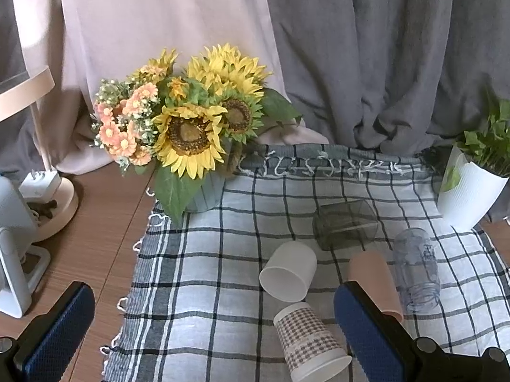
The estimated distance from the plain white cup at (287,275) to the plant at (163,117) is 0.249 meters.
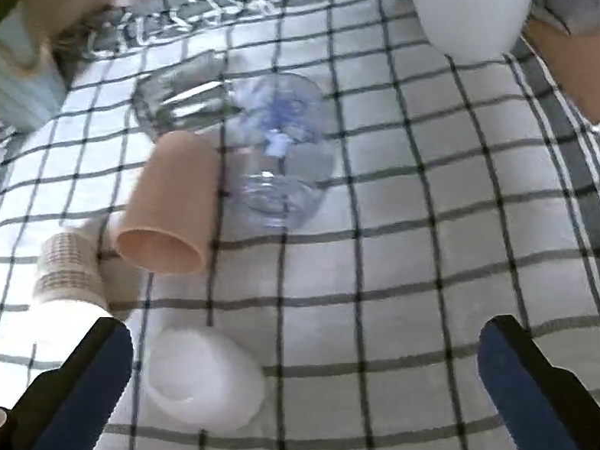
The estimated distance from the tan cup at (159,202) to the white cup at (202,378) is 0.144 meters.
